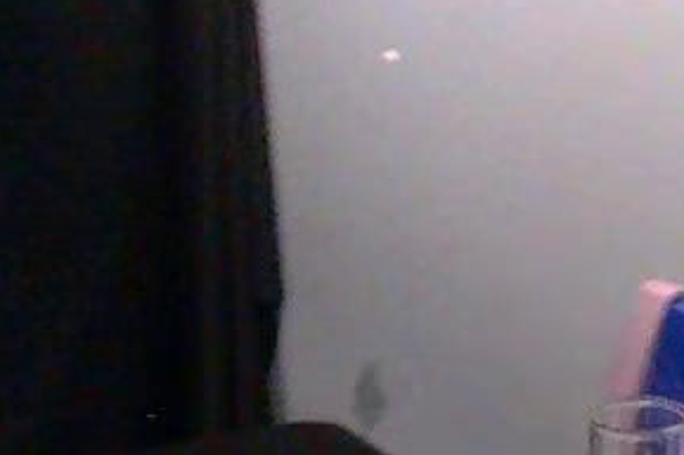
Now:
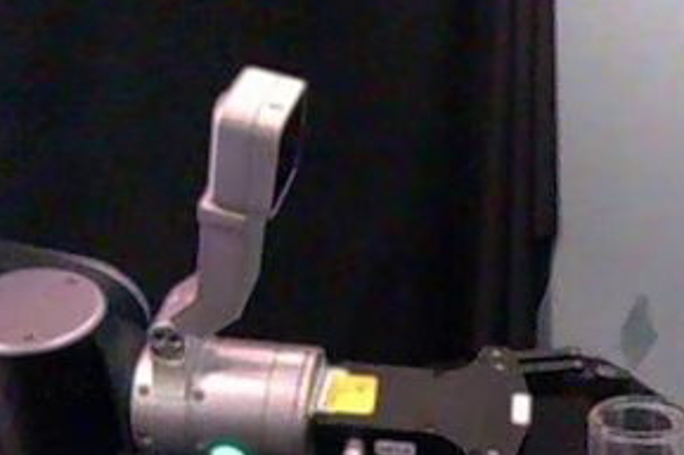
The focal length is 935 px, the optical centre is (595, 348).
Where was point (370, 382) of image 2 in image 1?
out of view
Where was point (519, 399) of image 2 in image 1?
out of view
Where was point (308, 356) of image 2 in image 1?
out of view
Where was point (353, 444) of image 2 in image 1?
out of view
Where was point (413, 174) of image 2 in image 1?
[120, 245]
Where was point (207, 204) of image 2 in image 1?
out of view
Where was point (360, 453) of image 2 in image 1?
out of view
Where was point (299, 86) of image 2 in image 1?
out of view
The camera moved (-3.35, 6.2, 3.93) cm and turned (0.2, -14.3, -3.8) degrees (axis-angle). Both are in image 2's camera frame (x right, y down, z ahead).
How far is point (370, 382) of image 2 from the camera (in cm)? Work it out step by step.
Same point in image 1: out of view, so can't triangulate
Depth by eye ≈ 43.2 cm
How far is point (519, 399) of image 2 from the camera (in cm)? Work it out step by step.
Same point in image 1: out of view, so can't triangulate
Depth by eye ≈ 43.9 cm
